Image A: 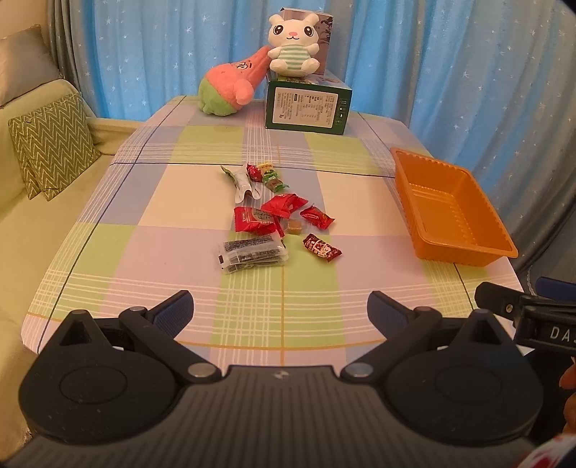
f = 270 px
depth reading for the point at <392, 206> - 475 mm
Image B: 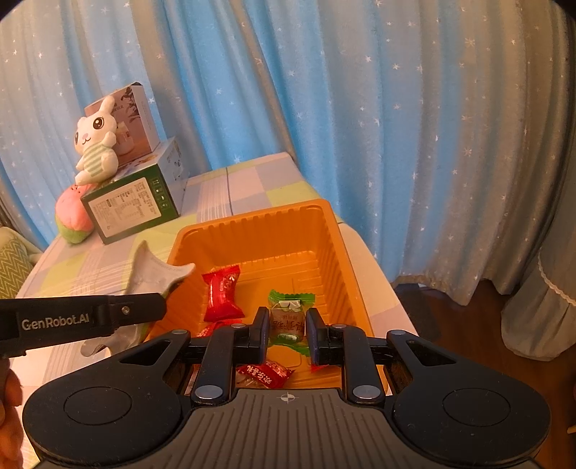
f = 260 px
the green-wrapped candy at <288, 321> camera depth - 136 mm
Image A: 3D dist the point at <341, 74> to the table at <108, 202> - 783 mm
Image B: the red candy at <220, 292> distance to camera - 311 mm
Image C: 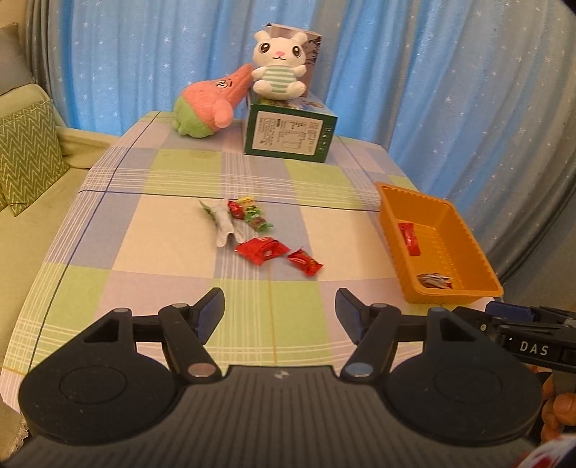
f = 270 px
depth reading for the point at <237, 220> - 444 mm
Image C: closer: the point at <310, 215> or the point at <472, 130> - The point at <310, 215>
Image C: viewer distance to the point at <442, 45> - 633 mm
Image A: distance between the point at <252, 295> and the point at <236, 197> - 167 mm
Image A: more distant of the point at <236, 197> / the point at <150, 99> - The point at <150, 99>
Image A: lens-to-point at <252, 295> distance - 318 mm
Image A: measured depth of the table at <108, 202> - 400 mm
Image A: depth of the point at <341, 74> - 779 mm
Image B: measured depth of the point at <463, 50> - 488 mm
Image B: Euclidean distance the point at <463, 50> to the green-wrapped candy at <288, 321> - 873 mm
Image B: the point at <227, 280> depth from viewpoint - 323 mm
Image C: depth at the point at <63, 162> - 902 mm
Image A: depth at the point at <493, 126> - 767 mm
